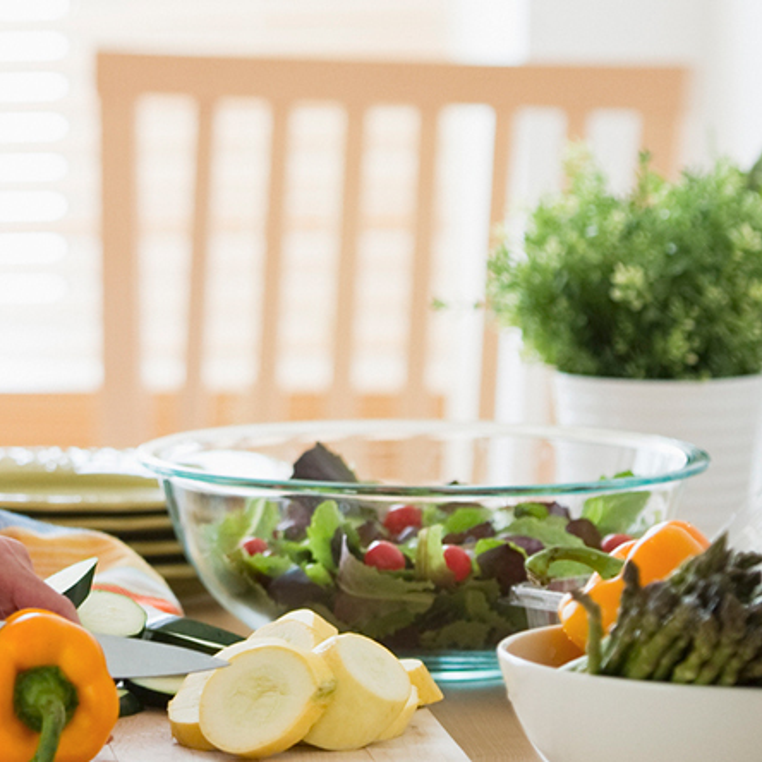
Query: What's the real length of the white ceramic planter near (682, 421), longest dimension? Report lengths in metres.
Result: 0.133m.
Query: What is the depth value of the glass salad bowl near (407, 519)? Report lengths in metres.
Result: 1.059m.
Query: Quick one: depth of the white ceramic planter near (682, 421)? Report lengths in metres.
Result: 1.320m.
